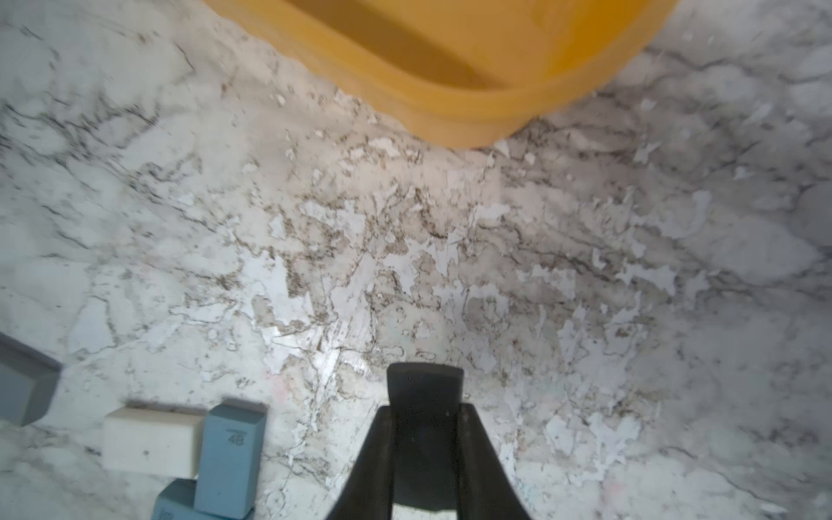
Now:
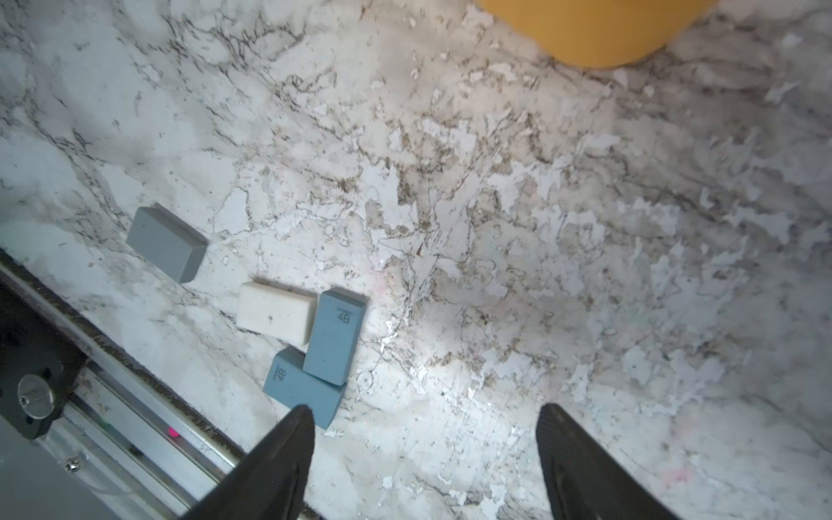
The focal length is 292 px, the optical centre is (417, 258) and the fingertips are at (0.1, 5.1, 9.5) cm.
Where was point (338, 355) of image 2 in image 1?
[235, 483]
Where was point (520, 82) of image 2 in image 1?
[403, 157]
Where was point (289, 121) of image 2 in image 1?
[150, 215]
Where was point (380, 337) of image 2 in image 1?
[287, 449]
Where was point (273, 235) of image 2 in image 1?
[145, 348]
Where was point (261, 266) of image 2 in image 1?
[134, 387]
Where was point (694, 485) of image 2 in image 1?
out of view
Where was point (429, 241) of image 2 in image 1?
[329, 333]
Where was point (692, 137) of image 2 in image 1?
[576, 200]
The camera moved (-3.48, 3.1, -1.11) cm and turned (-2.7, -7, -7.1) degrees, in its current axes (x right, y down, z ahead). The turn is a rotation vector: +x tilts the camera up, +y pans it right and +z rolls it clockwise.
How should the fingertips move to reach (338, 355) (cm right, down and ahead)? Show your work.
In image 1: (235, 483)
Lens distortion: small
Without the rotation = (235, 483) rotated by (2.7, 7, 7.1) degrees = (263, 428)
Disparity in x = 263 - 338 = -75 px
Pixels from centre = 263 - 417 = -154 px
Depth = (focal length * move right - pixels from centre * move ahead) / disparity = (292 * (-3.48) - (-154) * (-1.11)) / (-75) = (-1016.16 - 170.94) / (-75) = -1187.1 / (-75) = 15.8 cm
Right of the camera: about -4.3 cm
Down from the camera: about 4.9 cm
Offset = (right, down, depth) - fingertips = (-4.3, 4.9, 15.8) - (0.1, 5.1, 9.5) = (-4.4, -0.2, 6.3) cm
Is that point where the fingertips would close? no
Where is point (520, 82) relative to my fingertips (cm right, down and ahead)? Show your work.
In image 1: (403, 157)
Lens distortion: small
Without the rotation = (403, 157) rotated by (2.7, 7, 7.1) degrees = (452, 142)
Disparity in x = 452 - 520 = -68 px
Pixels from centre = 452 - 417 = 35 px
Depth = (focal length * move right - pixels from centre * move ahead) / disparity = (292 * (-3.48) - 35 * (-1.11)) / (-68) = (-1016.16 - (-38.85)) / (-68) = -977.31 / (-68) = 14.4 cm
Right of the camera: about 5.1 cm
Down from the camera: about -8.1 cm
Offset = (right, down, depth) - fingertips = (5.1, -8.1, 14.4) - (0.1, 5.1, 9.5) = (5.0, -13.2, 4.9) cm
Is that point where the fingertips would close? no
